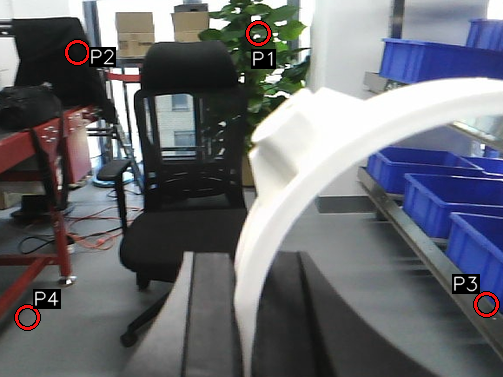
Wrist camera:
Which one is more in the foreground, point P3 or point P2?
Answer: Point P3.
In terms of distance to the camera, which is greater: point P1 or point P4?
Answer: Point P1.
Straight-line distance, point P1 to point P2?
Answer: Roughly 1.20m.
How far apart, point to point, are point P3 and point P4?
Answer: Roughly 1.70m.
